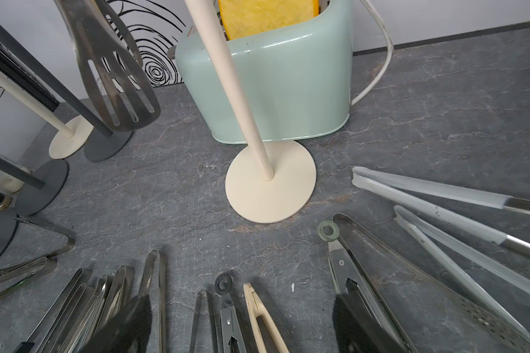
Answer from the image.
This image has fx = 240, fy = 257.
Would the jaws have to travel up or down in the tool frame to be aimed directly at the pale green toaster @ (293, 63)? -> up
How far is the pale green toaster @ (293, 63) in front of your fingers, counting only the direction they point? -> 8.9in
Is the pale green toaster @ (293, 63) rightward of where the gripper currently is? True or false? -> true
